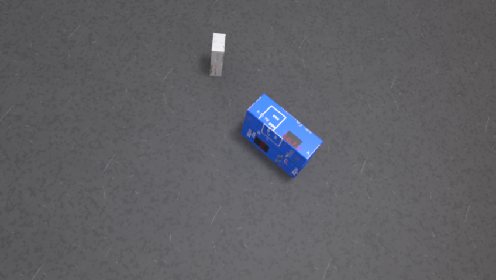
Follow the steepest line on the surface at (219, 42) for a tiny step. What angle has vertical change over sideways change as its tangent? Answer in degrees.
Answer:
~0°
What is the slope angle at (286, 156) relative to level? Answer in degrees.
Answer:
~90°
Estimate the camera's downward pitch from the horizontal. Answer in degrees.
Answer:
~65°
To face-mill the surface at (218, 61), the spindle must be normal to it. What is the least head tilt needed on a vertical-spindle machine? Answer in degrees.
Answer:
~90°
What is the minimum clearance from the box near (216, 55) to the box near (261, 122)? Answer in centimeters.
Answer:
~9.2 centimeters
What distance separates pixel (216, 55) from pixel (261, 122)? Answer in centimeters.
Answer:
~13.5 centimeters
